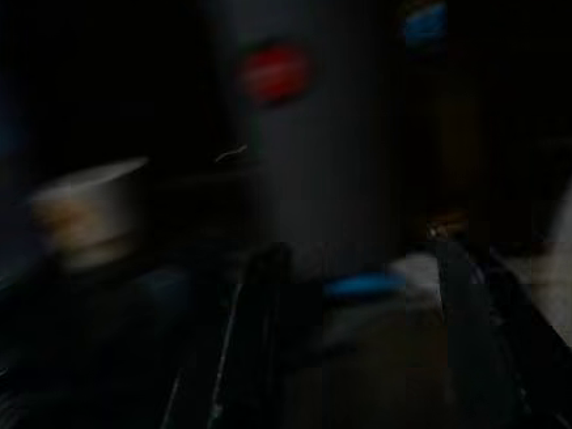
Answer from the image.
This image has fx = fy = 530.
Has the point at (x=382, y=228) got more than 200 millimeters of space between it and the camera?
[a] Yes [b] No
[a] Yes
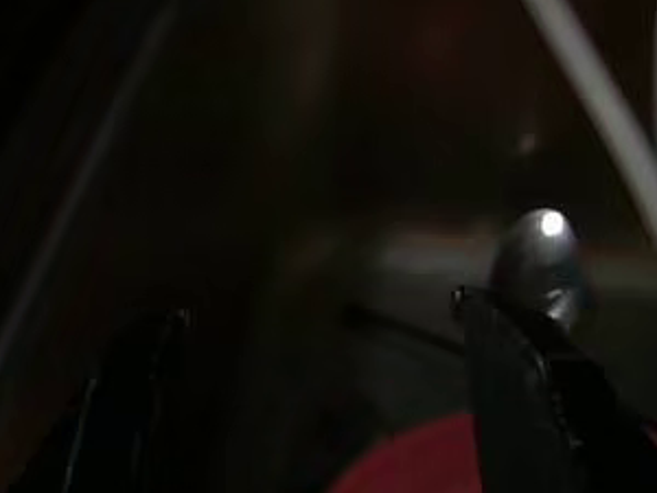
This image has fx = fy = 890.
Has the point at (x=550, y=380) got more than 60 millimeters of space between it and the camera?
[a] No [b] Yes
[b] Yes
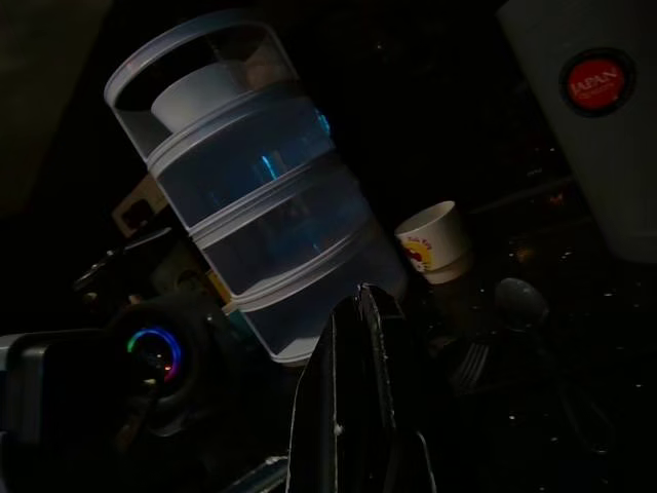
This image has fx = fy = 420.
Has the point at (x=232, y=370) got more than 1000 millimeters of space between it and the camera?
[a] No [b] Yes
[a] No
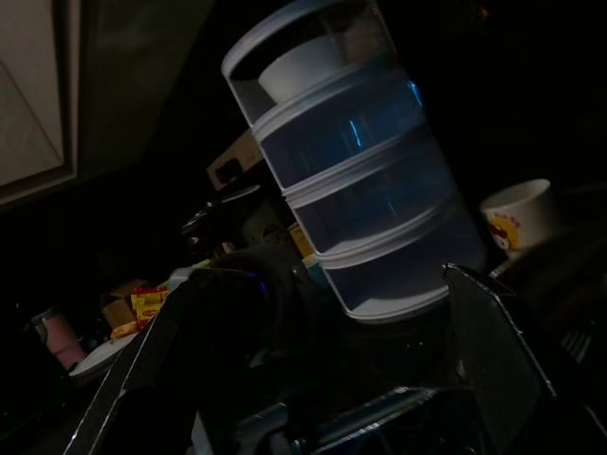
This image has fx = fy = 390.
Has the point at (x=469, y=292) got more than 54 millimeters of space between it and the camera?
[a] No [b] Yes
[b] Yes
